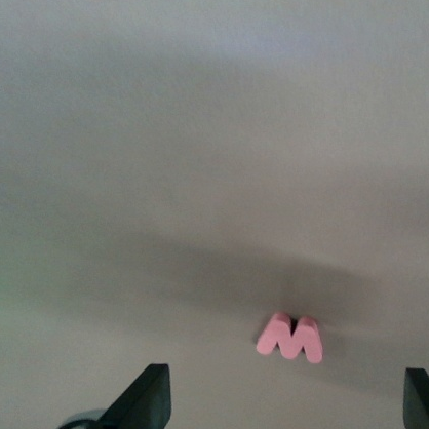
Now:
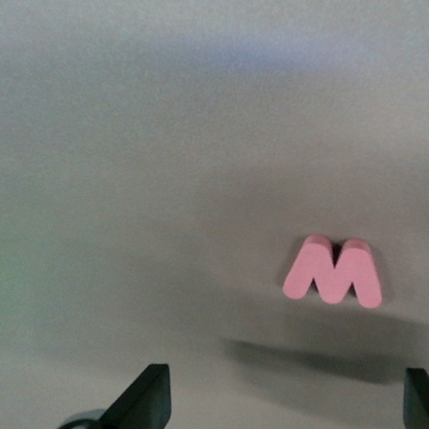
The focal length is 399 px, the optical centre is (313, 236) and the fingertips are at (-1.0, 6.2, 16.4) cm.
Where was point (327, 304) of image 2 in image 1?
[285, 359]
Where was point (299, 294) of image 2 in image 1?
[267, 351]
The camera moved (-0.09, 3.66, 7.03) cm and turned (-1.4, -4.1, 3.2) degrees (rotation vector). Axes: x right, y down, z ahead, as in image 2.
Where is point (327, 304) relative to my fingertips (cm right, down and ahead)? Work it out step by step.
Match in image 1: (285, 359)
Lens distortion: small
Without the rotation = (285, 359) rotated by (1.4, 4.1, -3.2) degrees = (320, 349)
Shift in y = 349 - 304 = 45 px
Pixels from centre = 349 - 236 = 113 px
Depth = (focal length * move down - pixels from centre * move ahead) / shift = (399 * 3.66 - 113 * 7.03) / 45 = (1460.34 - 794.39) / 45 = 665.95 / 45 = 14.8 cm
Right of the camera = (x - centre x) * depth / focal length = (327 - 313) * 14.8 / 399 = 0.5 cm
Down from the camera = (y - centre y) * depth / focal length = (304 - 236) * 14.8 / 399 = 2.5 cm
Offset = (right, down, depth) - fingertips = (0.5, 2.5, 14.8) - (-1.0, 6.2, 16.4) = (1.5, -3.7, -1.6) cm
Between the fingers? no
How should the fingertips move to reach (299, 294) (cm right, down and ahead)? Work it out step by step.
Match in image 1: (267, 351)
Lens distortion: small
Without the rotation = (267, 351) rotated by (1.4, 4.1, -3.2) degrees = (302, 342)
Shift in y = 342 - 294 = 48 px
Pixels from centre = 342 - 236 = 106 px
Depth = (focal length * move down - pixels from centre * move ahead) / shift = (399 * 3.66 - 106 * 7.03) / 48 = (1460.34 - 745.18) / 48 = 715.16 / 48 = 14.9 cm
Right of the camera = (x - centre x) * depth / focal length = (299 - 313) * 14.9 / 399 = -0.5 cm
Down from the camera = (y - centre y) * depth / focal length = (294 - 236) * 14.9 / 399 = 2.2 cm
Offset = (right, down, depth) - fingertips = (-0.5, 2.2, 14.9) - (-1.0, 6.2, 16.4) = (0.5, -4.0, -1.5) cm
Between the fingers? no
